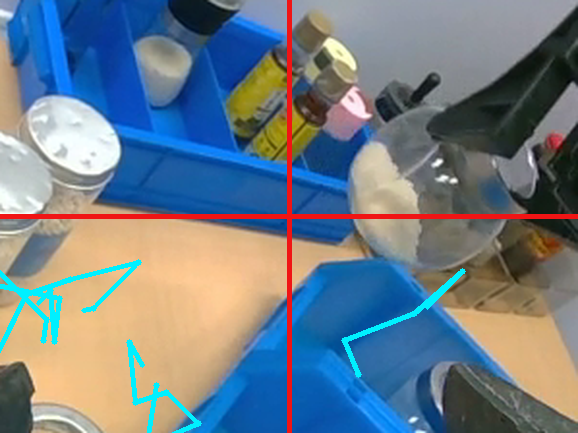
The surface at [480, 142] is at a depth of 410 millimeters.
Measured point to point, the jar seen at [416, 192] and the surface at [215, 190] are 239 millimeters apart.
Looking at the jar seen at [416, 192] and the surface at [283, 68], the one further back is the surface at [283, 68].
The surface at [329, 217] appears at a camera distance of 738 millimeters.
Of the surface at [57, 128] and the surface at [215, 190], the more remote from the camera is the surface at [215, 190].
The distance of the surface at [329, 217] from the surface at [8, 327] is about 339 millimeters.
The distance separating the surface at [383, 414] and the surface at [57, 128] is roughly 275 millimeters.
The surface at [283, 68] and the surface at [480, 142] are 324 millimeters apart.
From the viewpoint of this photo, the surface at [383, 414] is 500 millimeters away.
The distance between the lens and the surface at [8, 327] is 497 millimeters.
